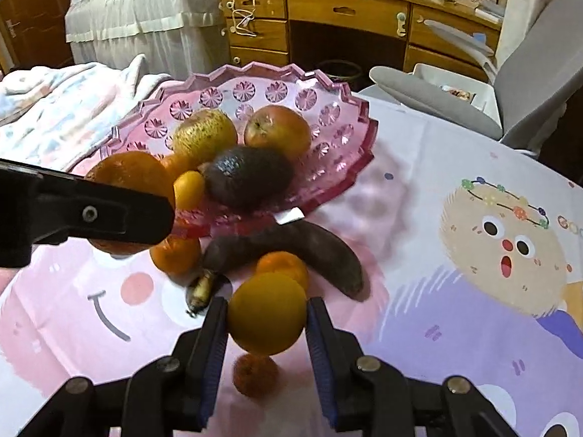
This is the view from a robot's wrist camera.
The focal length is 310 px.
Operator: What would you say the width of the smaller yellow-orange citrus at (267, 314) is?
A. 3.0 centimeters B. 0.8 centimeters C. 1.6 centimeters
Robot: A. 3.0 centimeters
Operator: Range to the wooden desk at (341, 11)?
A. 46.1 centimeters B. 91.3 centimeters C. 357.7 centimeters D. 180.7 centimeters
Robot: B. 91.3 centimeters
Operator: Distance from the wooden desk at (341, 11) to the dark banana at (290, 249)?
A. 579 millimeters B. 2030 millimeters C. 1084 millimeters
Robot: C. 1084 millimeters
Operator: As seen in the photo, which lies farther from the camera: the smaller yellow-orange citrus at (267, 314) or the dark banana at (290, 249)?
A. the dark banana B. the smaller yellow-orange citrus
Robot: A. the dark banana
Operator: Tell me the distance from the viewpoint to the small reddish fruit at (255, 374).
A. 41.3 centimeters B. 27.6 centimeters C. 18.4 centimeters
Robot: C. 18.4 centimeters
